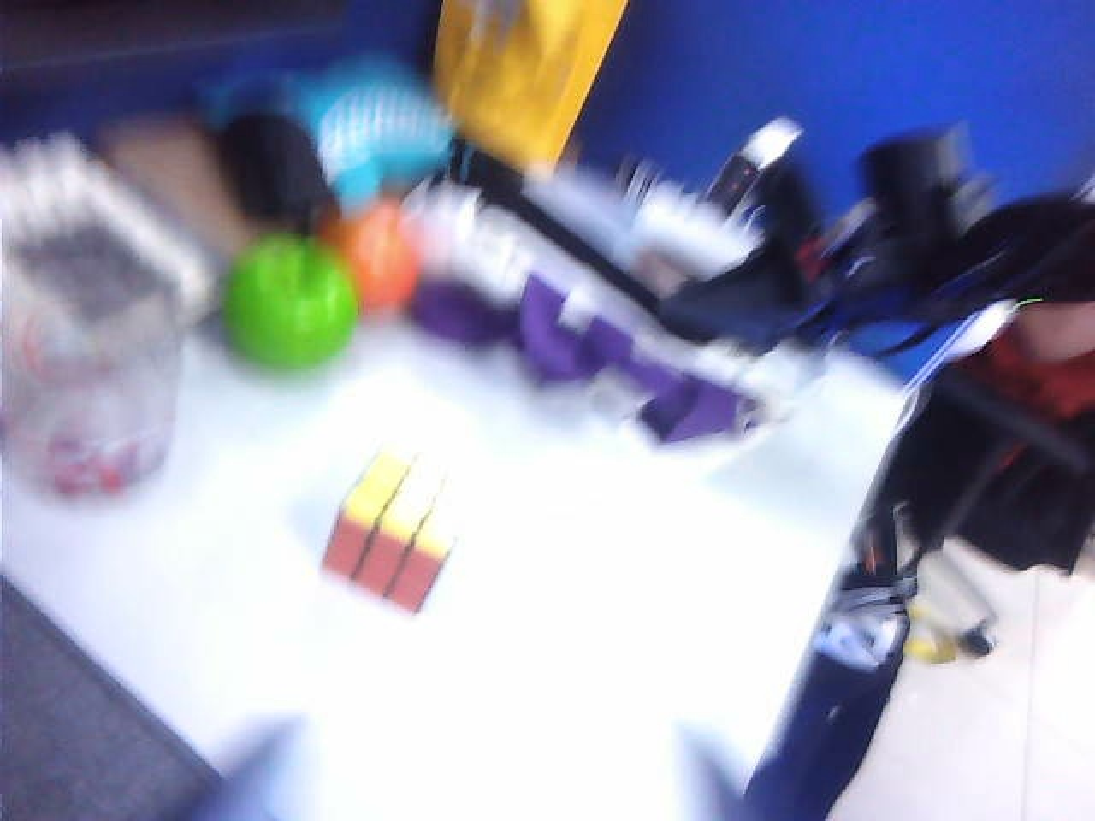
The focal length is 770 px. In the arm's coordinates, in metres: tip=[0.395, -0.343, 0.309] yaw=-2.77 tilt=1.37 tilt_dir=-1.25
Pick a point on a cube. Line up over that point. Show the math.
Cube: pixel (390, 532)
Where the gripper would land: below the image
Error right in the image ≈ -0.018 m
Error up in the image ≈ 0.195 m
Image right, in the arm's axes = (cos(yaw), sin(yaw)) = (cos(-2.77), sin(-2.77)) = (-0.932, -0.363)
Image up, in the arm's axes = (-sin(yaw), cos(yaw)) = (0.363, -0.932)
Move = error right · image right + error up · image up = -0.018 · (-0.932, -0.363) + 0.195 · (0.363, -0.932) = (0.088, -0.175) m
Goal = tip + move = (0.395, -0.343) + (0.088, -0.175) = (0.483, -0.518) m
Length of the move = √(0.088² + (-0.175)²) = 0.196 m
Lined up before the move (within 0.02 m)? 0.196 ≥ 0.02, so no
